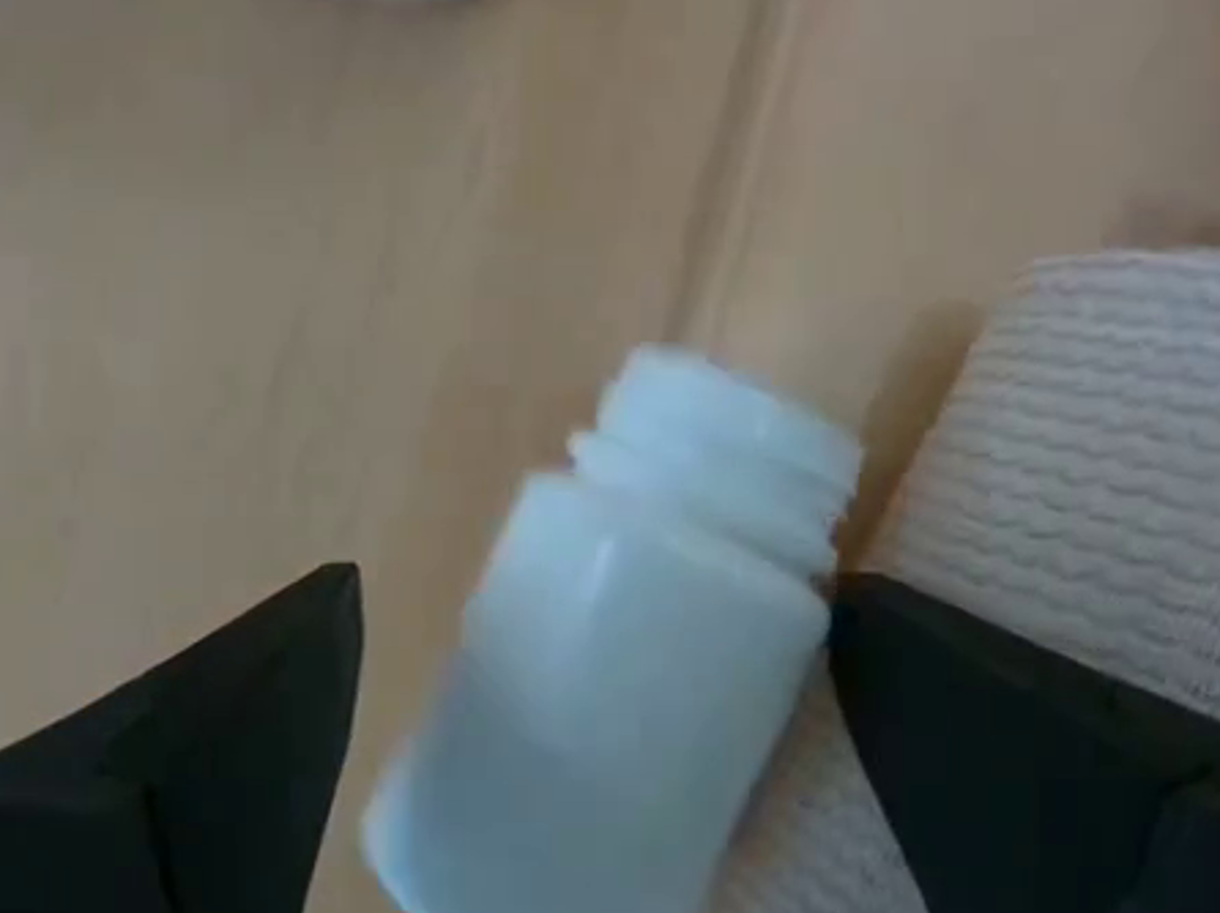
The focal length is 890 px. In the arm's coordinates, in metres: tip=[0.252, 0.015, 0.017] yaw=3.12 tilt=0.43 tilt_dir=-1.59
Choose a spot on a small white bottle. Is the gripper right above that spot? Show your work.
Small white bottle: pixel (611, 673)
Spot straight below the gripper: (598, 603)
Offset right in the picture ≈ 0.000 m
Offset up in the picture ≈ -0.006 m
Picture right, in the arm's axes = (cos(yaw), sin(yaw)) = (cos(3.12), sin(3.12)) = (-1.000, 0.022)
Picture up, in the arm's axes = (-sin(yaw), cos(yaw)) = (-0.022, -1.000)
Move = offset right × picture right + offset up × picture up = 0.000 × (-1.000, 0.022) + (-0.006) × (-0.022, -1.000) = (0.000, 0.006) m
Goal = tip + move = (0.252, 0.015) + (0.000, 0.006) = (0.252, 0.021) m
Length of the move = √(0.000² + 0.006²) = 0.006 m
Lined up (within 0.02 m)? 0.006 < 0.02, so yes
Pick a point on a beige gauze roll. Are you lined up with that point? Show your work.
Beige gauze roll: pixel (1166, 539)
Spot straight below the gripper: (598, 603)
Offset right in the picture ≈ 0.056 m
Offset up in the picture ≈ 0.008 m
Picture right, in the arm's axes = (cos(yaw), sin(yaw)) = (cos(3.12), sin(3.12)) = (-1.000, 0.022)
Picture up, in the arm's axes = (-sin(yaw), cos(yaw)) = (-0.022, -1.000)
Move = offset right × picture right + offset up × picture up = 0.056 × (-1.000, 0.022) + 0.008 × (-0.022, -1.000) = (-0.056, -0.007) m
Goal = tip + move = (0.252, 0.015) + (-0.056, -0.007) = (0.196, 0.008) m
Length of the move = √((-0.056)² + (-0.007)²) = 0.056 m
Lined up (within 0.02 m)? 0.056 ≥ 0.02, so no
